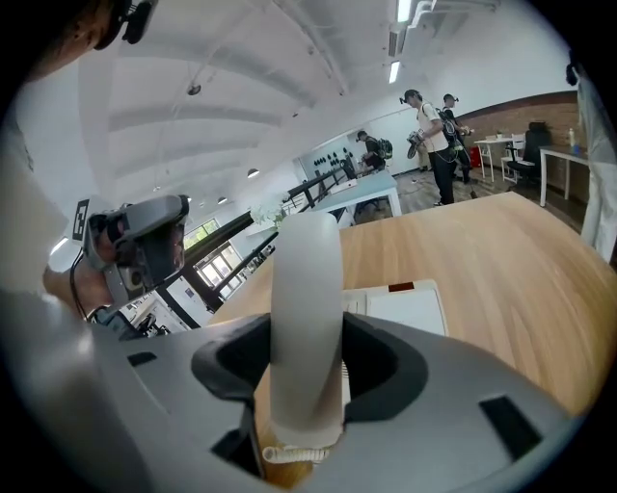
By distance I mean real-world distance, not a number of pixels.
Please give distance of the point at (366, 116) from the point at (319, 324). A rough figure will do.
6.1 metres
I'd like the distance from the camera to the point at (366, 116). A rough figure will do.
3.8 metres
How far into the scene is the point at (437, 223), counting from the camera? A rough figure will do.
0.4 metres
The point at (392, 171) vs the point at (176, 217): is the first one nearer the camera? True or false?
False
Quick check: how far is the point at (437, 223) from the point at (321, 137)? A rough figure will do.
6.0 metres
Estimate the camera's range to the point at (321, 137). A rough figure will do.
4.8 metres
